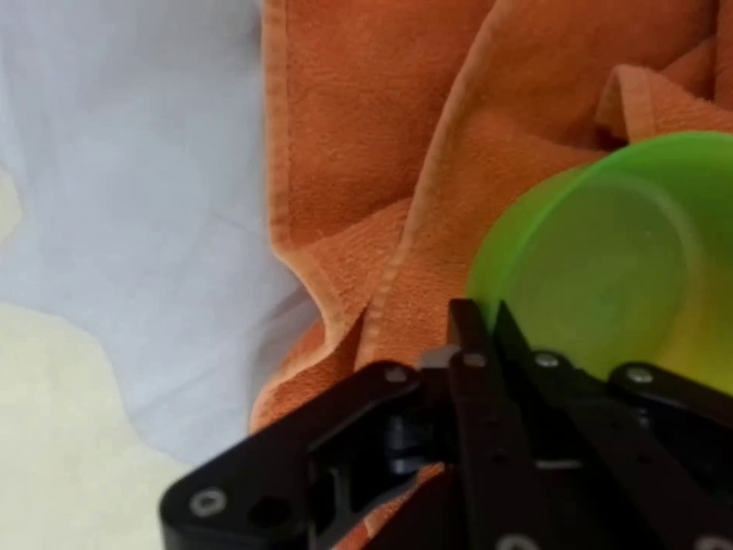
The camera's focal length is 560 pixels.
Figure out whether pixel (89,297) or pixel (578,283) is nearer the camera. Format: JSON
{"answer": "pixel (89,297)"}
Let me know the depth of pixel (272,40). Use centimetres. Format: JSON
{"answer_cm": 17.5}
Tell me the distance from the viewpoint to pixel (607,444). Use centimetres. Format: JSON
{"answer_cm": 9.1}
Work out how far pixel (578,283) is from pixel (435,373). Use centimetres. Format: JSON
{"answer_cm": 10.2}
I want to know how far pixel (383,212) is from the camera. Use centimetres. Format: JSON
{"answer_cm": 19.1}
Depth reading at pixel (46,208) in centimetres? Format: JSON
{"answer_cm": 16.9}
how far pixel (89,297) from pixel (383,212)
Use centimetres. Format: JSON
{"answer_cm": 9.9}
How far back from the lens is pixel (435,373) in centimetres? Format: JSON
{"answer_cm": 13.1}
